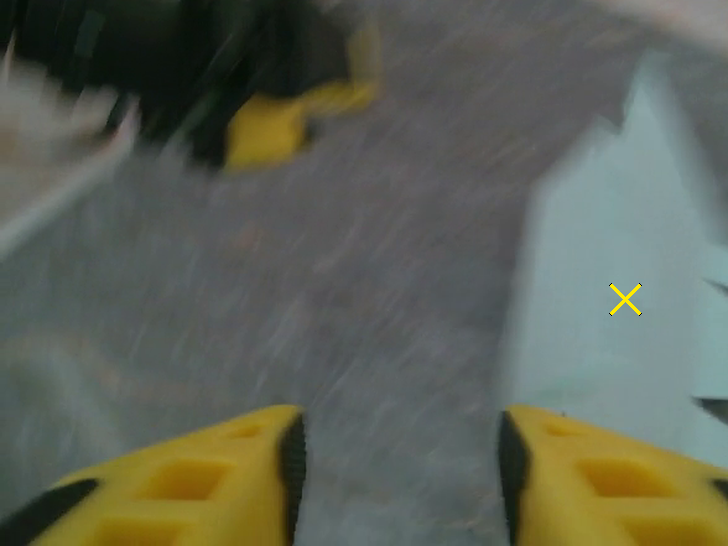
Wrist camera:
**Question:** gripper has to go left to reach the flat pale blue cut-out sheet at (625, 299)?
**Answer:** No.

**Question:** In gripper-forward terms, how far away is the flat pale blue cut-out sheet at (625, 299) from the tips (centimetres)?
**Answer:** 22.9

